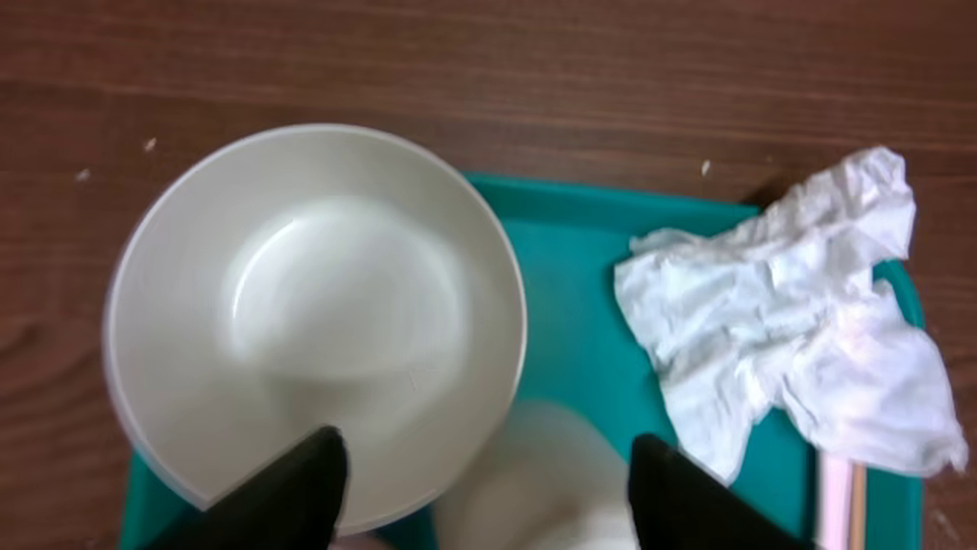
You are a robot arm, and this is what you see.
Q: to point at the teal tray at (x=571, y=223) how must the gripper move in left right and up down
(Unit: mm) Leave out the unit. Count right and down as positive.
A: (+34, -2)
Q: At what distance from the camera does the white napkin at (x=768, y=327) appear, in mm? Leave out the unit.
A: 189
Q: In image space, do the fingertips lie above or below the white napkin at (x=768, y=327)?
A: below
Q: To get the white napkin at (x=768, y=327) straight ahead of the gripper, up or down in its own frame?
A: down
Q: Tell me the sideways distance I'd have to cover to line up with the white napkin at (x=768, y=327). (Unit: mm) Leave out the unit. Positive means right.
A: +107
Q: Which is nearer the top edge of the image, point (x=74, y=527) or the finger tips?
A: the finger tips
